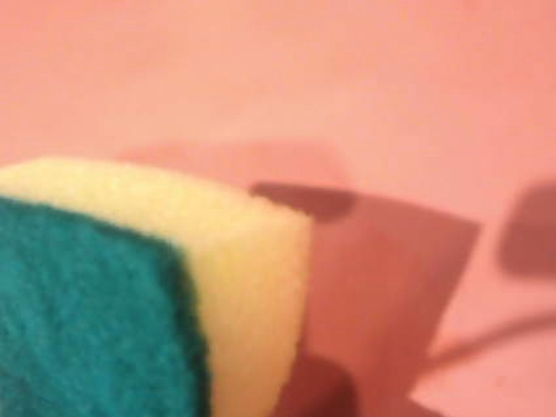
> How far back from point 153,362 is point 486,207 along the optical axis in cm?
7.4 cm
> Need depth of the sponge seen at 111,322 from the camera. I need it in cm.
9.2 cm
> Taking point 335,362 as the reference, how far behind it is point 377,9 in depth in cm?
3.9 cm
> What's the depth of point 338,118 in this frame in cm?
19.3 cm
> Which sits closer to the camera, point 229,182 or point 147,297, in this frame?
Point 147,297
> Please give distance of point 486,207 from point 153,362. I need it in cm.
10.7 cm
